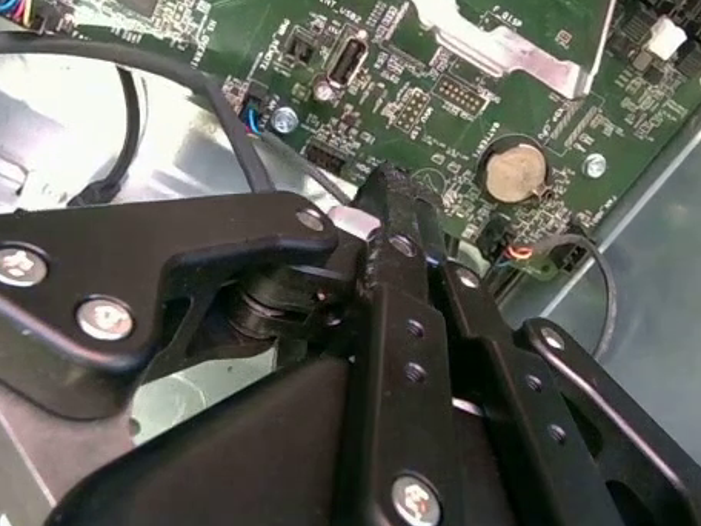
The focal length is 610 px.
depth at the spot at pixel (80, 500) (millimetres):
55
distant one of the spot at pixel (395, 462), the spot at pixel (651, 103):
spot at pixel (651, 103)
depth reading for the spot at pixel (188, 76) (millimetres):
165
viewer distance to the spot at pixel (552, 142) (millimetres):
193
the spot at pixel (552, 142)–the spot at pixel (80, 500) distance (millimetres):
175
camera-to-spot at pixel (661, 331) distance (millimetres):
200
